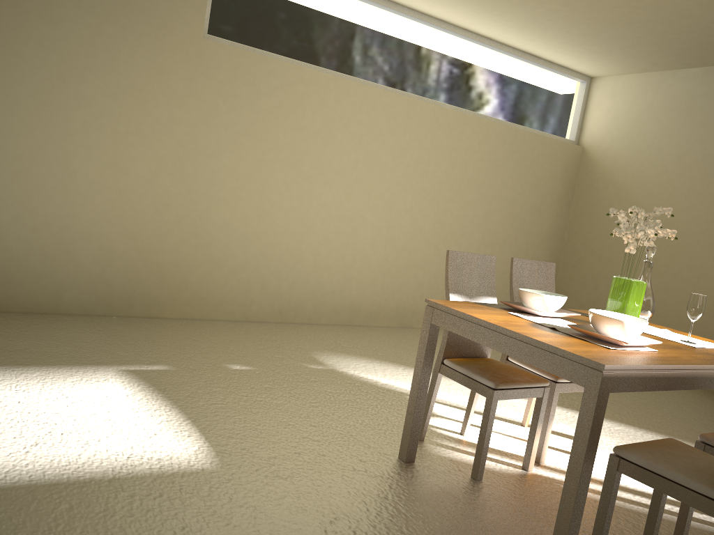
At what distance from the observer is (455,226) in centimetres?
631

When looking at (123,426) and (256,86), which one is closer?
(123,426)

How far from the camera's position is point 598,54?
20.1 feet

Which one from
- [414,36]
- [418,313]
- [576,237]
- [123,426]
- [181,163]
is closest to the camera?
[123,426]

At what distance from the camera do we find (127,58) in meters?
4.46

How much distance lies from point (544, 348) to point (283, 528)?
115 cm

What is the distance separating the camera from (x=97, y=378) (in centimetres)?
338

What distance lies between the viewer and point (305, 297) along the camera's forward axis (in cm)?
557

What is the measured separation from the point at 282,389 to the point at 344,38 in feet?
10.7

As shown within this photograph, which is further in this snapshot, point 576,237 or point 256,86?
point 576,237

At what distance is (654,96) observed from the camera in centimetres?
638

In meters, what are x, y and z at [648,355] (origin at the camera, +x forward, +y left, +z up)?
(2.39, -1.12, -0.34)

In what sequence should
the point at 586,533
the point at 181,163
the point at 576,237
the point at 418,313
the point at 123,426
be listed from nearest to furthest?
the point at 586,533, the point at 123,426, the point at 181,163, the point at 418,313, the point at 576,237

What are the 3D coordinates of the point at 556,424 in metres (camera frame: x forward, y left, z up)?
(3.92, -1.26, -1.00)

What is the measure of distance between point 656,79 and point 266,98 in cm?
409

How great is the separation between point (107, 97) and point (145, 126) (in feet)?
1.05

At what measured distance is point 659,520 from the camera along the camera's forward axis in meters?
2.48

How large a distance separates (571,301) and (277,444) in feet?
16.4

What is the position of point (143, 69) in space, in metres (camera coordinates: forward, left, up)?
(4.53, 1.57, 1.45)

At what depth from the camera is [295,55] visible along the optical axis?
5.23 metres

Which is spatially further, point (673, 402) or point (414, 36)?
point (414, 36)

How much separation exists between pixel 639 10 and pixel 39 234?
15.7 feet

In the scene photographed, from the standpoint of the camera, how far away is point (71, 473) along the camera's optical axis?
7.68ft
